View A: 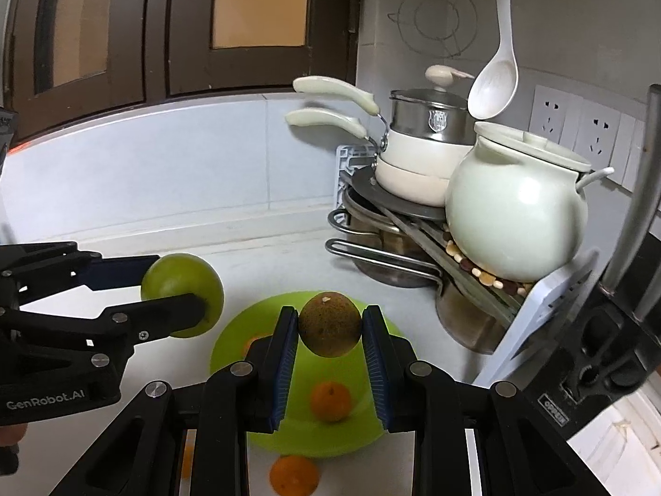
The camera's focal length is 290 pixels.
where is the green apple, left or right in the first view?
left
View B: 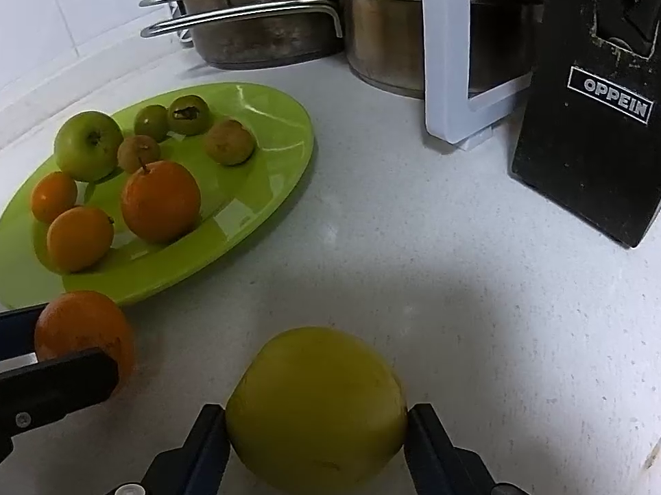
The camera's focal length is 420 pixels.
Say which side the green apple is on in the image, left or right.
left
